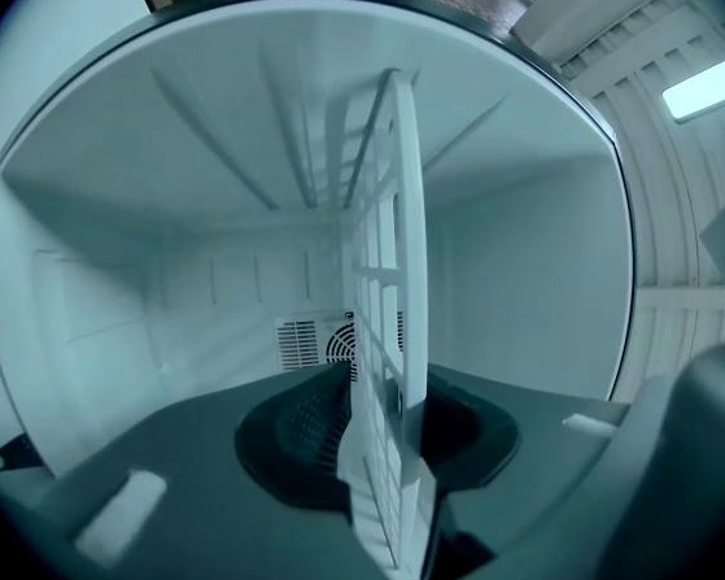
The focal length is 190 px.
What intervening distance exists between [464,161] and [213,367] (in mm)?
340

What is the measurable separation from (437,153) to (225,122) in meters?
0.131

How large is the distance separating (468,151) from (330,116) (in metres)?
0.092

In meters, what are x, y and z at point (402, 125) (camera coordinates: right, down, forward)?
(0.013, -0.055, 0.051)

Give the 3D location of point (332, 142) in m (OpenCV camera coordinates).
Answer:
(-0.019, -0.089, 0.099)

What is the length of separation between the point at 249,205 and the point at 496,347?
10.98 inches

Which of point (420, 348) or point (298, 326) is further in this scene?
point (298, 326)

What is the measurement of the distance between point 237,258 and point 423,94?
22.9 cm

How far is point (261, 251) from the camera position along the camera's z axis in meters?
0.207

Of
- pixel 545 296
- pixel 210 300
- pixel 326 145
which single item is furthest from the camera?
pixel 210 300

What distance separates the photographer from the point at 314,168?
12.1cm

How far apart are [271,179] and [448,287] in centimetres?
22.1

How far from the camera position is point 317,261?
21.7 cm

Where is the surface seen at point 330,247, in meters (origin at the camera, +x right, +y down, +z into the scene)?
(-0.037, -0.048, 0.216)

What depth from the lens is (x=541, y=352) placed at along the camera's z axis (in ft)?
0.417

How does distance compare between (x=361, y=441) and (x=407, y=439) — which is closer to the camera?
(x=407, y=439)

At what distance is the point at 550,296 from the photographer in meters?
0.123

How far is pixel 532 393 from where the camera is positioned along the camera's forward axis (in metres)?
0.050

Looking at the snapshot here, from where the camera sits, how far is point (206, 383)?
212 mm

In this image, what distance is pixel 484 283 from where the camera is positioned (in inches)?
7.13

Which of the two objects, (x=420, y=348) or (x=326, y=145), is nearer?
(x=420, y=348)

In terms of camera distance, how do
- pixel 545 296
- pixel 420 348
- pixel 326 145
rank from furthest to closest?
pixel 545 296
pixel 326 145
pixel 420 348

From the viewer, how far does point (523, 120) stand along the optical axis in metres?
0.072
